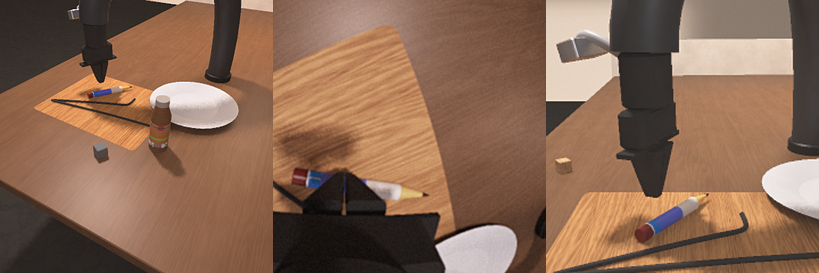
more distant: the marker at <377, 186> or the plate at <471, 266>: the plate
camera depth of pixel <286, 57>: 159 millimetres
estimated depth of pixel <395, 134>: 211 millimetres
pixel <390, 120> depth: 206 millimetres
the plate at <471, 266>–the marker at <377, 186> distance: 254 millimetres
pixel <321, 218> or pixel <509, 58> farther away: pixel <509, 58>
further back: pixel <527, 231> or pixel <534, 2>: pixel <527, 231>
